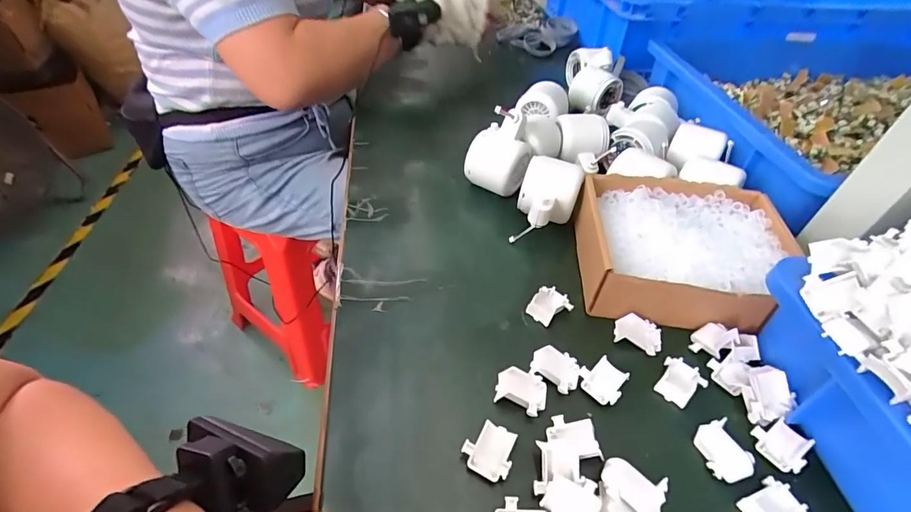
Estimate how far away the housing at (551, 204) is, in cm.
40.7
